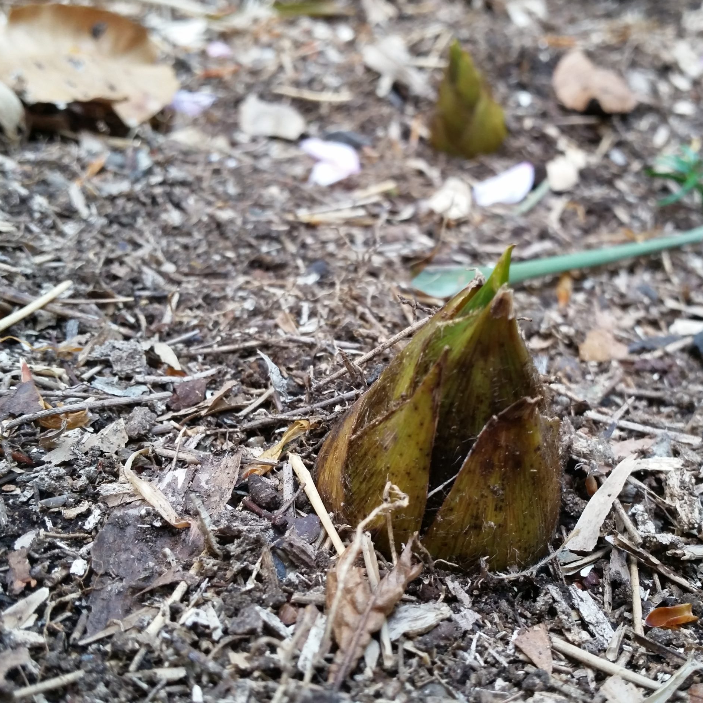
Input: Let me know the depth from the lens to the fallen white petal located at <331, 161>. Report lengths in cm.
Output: 34.5
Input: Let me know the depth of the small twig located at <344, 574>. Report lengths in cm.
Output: 21.0
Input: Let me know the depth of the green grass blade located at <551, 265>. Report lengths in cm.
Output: 30.8
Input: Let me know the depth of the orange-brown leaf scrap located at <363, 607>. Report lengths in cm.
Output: 21.2
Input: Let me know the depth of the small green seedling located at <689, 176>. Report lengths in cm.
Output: 35.2
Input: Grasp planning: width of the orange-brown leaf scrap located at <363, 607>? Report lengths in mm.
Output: 13
